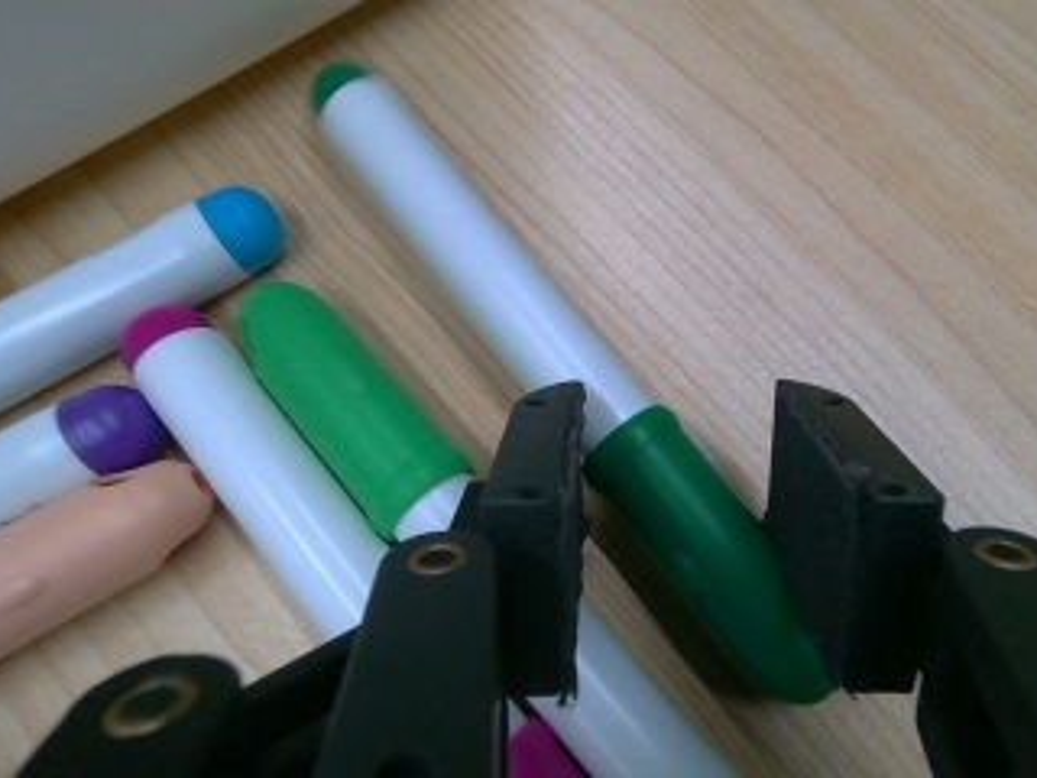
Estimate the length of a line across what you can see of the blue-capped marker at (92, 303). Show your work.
Actual span ≈ 1.5 cm
Opposite edges: (71, 263), (113, 343)
Span in pixels = √((113 - 71)² + (343 - 263)²) = 90 px
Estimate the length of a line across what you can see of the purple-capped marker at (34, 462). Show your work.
Actual span ≈ 1.2 cm
Opposite edges: (17, 423), (50, 497)
Span in pixels = √((50 - 17)² + (497 - 423)²) = 81 px
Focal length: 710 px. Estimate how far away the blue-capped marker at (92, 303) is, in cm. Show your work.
Distance from the camera = focal length × actual span / span in pixels = 710 × 1.5 / 90 = 11.8 cm
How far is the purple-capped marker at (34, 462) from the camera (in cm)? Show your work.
Distance from the camera = focal length × actual span / span in pixels = 710 × 1.2 / 81 = 10.5 cm
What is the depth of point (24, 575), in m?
0.099
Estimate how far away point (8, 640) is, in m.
0.100
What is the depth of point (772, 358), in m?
0.126
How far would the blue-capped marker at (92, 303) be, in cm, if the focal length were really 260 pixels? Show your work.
Distance from the camera = focal length × actual span / span in pixels = 260 × 1.5 / 90 = 4.3 cm
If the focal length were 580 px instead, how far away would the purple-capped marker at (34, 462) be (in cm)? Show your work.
Distance from the camera = focal length × actual span / span in pixels = 580 × 1.2 / 81 = 8.6 cm
